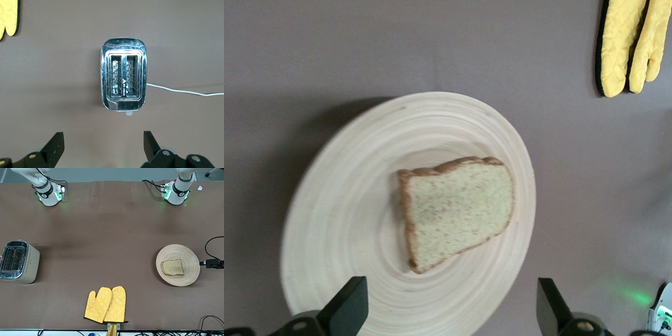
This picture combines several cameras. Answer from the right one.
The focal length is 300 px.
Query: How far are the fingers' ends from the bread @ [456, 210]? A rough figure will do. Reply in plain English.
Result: Measured at the fingertips, my distance to the bread @ [456, 210] is 0.18 metres.
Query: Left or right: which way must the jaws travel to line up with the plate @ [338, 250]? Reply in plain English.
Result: The side of the gripper that the plate @ [338, 250] is on is the left.
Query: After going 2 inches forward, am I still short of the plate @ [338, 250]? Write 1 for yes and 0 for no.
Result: 1
